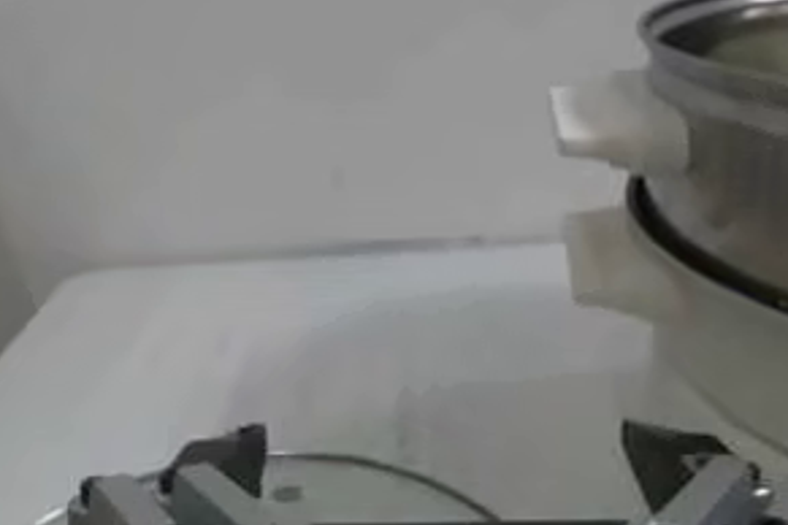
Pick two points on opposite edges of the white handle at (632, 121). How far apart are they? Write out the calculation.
True size ≈ 4.8 cm
Endpoints: (553, 121), (683, 121)
Size in the image = 683 − 553 = 130 px
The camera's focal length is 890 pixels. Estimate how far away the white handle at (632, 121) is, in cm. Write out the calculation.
Depth = focal length × true size / size in the image = 890 × 4.8 / 130 = 32.9 cm
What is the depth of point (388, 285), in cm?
65.7
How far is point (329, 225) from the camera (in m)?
0.71
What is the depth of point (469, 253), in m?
0.70
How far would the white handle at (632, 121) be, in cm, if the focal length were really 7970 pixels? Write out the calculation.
Depth = focal length × true size / size in the image = 7970 × 4.8 / 130 = 294.3 cm
